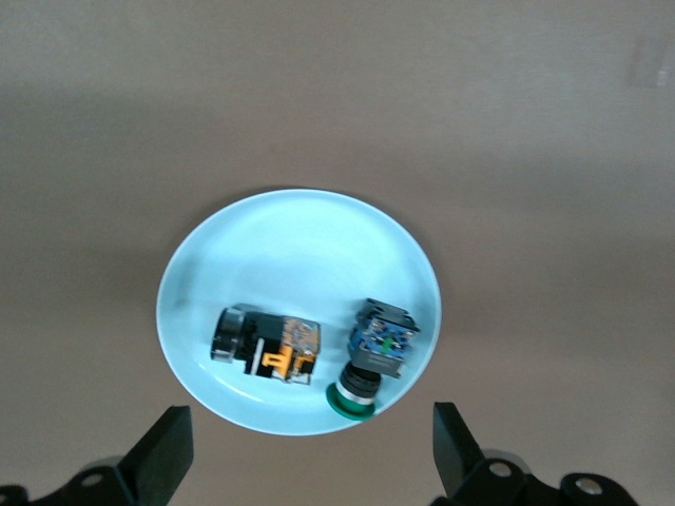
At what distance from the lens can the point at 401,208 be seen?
267 millimetres

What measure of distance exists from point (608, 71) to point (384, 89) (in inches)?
5.44

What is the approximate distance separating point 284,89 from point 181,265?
123 millimetres

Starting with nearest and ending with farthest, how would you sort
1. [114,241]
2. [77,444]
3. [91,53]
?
1. [91,53]
2. [114,241]
3. [77,444]

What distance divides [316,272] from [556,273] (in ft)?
0.569

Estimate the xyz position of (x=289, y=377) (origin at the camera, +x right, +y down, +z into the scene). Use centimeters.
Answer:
(-3.3, 7.7, 26.1)

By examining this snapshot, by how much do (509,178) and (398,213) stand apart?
77 millimetres

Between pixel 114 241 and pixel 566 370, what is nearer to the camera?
pixel 114 241

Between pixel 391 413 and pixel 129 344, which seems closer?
pixel 129 344

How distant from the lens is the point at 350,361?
0.274 m

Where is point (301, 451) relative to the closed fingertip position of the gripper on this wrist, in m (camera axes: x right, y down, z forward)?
(-0.022, 0.098, 0.170)

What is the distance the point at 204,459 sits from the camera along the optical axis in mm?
329

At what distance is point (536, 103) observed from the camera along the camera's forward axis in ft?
0.820

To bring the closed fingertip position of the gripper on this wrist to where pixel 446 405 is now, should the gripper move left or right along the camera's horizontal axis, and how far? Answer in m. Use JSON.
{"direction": "right", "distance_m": 0.048}

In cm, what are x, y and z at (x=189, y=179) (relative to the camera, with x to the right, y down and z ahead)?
(-9.2, -4.8, 24.8)

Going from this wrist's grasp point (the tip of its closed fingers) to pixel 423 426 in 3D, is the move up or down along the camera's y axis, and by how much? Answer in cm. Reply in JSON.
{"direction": "down", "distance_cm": 7.7}

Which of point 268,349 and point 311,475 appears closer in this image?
point 268,349

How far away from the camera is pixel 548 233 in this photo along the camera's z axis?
0.928 feet

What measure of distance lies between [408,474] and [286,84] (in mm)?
326

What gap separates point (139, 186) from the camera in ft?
0.811

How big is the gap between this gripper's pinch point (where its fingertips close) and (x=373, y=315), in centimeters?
10.9

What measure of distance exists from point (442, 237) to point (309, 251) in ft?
0.296

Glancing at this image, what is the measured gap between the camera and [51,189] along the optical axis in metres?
0.243

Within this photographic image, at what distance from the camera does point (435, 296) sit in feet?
0.889

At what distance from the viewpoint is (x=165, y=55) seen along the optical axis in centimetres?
22.3

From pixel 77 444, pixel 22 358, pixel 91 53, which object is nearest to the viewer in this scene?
pixel 91 53

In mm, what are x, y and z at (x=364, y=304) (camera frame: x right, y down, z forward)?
(16, 33, 286)
